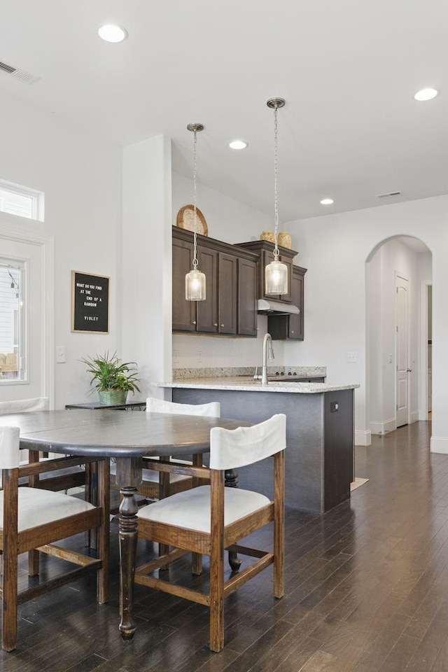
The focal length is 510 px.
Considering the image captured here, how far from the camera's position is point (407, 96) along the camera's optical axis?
379 centimetres

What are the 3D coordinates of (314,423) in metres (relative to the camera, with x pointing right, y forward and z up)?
(0.67, 3.74, -0.64)

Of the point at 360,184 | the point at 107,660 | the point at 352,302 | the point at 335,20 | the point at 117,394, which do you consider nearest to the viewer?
the point at 107,660

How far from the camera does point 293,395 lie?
3.88m

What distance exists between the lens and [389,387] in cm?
778

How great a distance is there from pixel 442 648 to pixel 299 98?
11.6 feet

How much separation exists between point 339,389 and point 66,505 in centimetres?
238

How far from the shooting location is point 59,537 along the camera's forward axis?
2.12 m

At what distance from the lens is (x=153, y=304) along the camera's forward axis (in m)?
4.53

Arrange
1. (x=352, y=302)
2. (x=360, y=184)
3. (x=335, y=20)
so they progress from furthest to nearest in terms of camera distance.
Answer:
(x=352, y=302)
(x=360, y=184)
(x=335, y=20)

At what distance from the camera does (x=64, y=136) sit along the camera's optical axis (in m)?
4.22

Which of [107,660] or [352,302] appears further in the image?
[352,302]

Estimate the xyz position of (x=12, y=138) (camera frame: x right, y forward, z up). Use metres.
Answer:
(-1.59, 3.80, 1.49)

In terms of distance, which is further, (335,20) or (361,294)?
(361,294)

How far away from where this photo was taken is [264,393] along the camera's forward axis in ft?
13.1

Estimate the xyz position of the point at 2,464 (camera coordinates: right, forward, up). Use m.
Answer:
(-0.84, 1.92, -0.49)

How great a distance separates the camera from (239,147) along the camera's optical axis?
4703 millimetres

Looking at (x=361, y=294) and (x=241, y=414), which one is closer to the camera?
(x=241, y=414)

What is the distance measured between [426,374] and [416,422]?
3.36 feet

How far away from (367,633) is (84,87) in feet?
12.4

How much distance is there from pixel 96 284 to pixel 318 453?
2.37 metres

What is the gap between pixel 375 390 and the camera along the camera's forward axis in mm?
7309

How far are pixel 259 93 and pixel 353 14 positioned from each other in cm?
99
